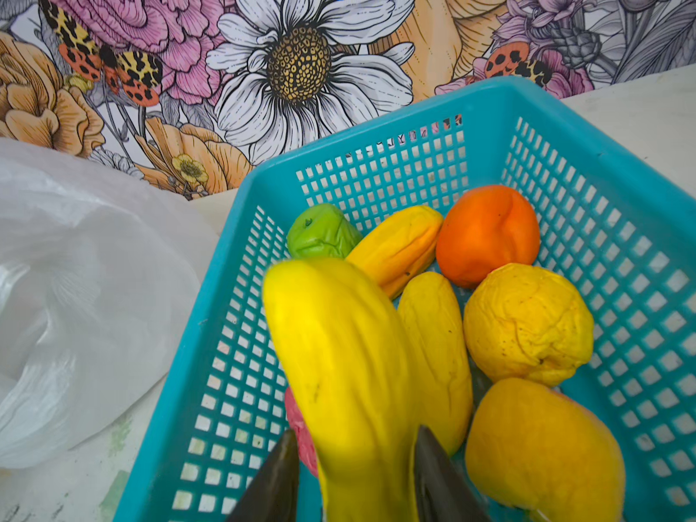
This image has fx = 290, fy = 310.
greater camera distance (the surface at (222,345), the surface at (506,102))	surface at (506,102)
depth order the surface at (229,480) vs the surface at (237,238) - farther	surface at (237,238)
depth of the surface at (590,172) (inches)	7
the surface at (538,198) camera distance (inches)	8
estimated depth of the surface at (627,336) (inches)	6
